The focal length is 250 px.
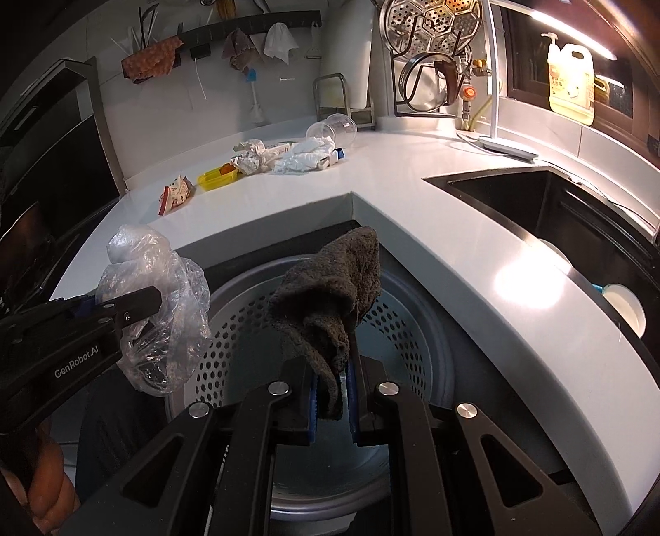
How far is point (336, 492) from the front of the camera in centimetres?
14.4

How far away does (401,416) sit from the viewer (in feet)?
0.209

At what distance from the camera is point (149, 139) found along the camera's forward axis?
529 mm

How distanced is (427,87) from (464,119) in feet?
0.589

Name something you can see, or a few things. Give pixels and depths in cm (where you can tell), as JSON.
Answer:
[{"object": "soap jug", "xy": [571, 78]}, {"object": "black sink", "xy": [556, 215]}, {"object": "bin", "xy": [417, 330], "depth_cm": 23.2}, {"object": "dark grey rag", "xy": [330, 292], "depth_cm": 9.6}, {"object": "clear cup", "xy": [336, 128]}, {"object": "steamer basket", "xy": [429, 24]}]

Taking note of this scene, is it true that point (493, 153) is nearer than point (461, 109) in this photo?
Yes

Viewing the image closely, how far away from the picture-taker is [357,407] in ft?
0.241

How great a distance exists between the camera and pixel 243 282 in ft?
0.932

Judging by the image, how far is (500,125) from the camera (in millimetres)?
514

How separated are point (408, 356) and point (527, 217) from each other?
41.6cm

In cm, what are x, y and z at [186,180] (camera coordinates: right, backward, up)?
(-25.3, -36.6, 17.6)

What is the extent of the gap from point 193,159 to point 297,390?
0.801 meters

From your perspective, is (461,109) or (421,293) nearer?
(421,293)

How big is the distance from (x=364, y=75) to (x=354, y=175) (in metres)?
0.352

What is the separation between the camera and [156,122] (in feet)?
1.668

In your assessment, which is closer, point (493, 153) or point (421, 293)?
point (421, 293)

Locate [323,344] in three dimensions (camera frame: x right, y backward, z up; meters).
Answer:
(-0.003, -0.094, -0.024)

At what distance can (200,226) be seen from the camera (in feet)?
0.850
